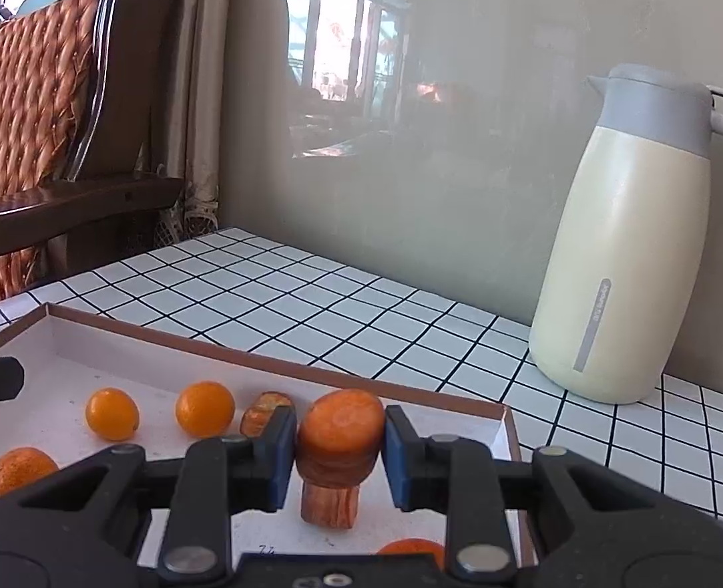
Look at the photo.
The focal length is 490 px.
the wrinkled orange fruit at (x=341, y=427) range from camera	0.130 metres.
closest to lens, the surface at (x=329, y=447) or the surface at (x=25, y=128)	The surface at (x=329, y=447).
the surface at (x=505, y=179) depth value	0.525 metres.
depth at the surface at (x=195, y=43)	0.624 metres.
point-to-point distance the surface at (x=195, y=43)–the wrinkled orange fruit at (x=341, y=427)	0.672 metres.
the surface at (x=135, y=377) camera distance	0.327 metres.
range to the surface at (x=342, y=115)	0.604 metres.
